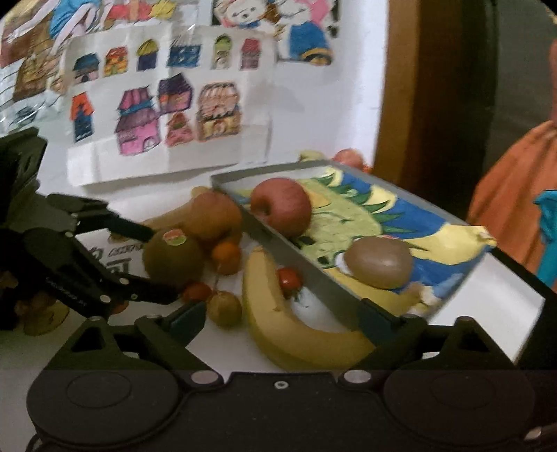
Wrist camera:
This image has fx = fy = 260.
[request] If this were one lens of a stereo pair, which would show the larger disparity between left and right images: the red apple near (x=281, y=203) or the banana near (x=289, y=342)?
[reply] The banana
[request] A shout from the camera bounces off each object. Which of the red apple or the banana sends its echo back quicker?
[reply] The banana
